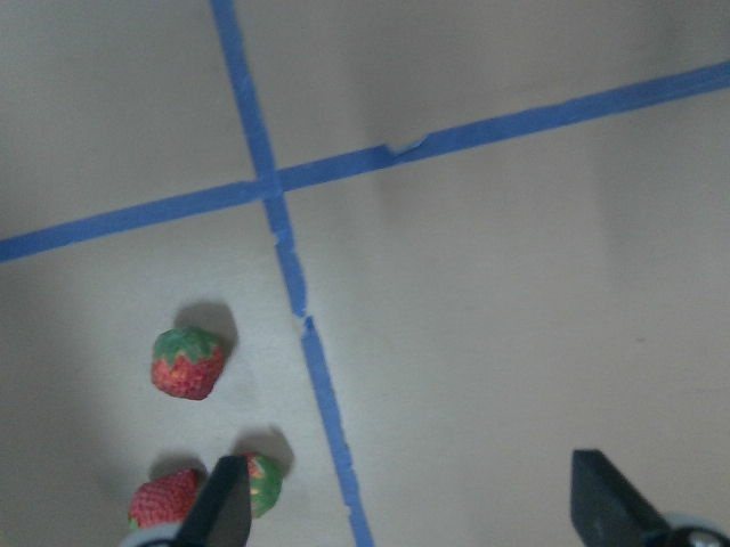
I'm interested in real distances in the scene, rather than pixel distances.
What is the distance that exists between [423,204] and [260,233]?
74mm

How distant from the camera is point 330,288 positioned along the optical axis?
0.24 metres

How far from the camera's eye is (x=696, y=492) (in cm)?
26.6

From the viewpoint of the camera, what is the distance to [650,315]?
0.791ft

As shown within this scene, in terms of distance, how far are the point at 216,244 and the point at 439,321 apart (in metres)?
0.11

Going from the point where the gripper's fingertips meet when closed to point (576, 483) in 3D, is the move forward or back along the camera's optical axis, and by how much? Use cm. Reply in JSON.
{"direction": "back", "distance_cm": 1.8}

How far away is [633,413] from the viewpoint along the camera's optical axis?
25.5 centimetres

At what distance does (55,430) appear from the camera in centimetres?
27.4

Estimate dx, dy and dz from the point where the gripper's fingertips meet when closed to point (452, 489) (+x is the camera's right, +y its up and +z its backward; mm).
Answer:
(32, -52, -111)

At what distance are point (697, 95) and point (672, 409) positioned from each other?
144mm

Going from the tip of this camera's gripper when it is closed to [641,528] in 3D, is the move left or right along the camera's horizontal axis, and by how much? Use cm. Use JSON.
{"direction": "right", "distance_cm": 4.5}

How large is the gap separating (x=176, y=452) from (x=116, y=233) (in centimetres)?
11.7

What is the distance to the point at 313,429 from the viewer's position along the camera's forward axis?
0.27 metres

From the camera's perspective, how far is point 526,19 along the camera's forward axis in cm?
20.9

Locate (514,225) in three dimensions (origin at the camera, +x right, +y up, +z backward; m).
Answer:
(0.065, 0.022, -0.232)

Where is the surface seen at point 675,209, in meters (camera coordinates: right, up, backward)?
(0.133, 0.029, -0.227)

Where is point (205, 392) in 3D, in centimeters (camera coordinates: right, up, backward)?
(-7.3, -5.3, -24.2)

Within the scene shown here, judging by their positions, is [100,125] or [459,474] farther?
[459,474]

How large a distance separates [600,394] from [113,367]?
23.8cm

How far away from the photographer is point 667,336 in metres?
0.24

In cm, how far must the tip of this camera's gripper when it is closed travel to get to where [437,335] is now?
9.5

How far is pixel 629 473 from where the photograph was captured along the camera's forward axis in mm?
265

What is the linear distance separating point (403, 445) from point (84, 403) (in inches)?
6.42

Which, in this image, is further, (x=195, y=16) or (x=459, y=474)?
(x=459, y=474)

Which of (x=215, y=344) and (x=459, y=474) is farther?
(x=459, y=474)
